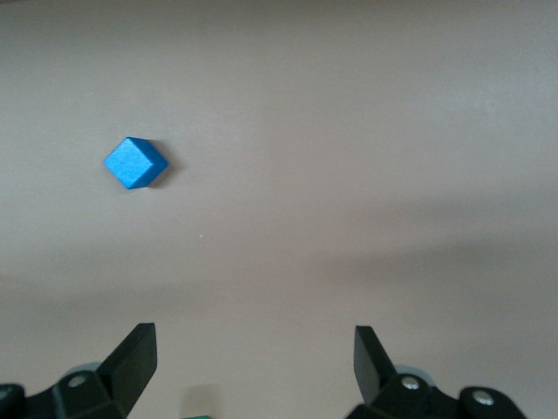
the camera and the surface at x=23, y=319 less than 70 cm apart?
yes
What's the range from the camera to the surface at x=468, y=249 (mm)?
I'd estimate 465 mm.
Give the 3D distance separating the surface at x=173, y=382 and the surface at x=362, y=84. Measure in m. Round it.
Roughly 0.52 m in a straight line.
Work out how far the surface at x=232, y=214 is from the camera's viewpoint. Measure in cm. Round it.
Estimated at 48 cm.
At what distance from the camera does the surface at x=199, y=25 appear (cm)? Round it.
44 cm, roughly.
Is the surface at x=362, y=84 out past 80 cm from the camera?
no
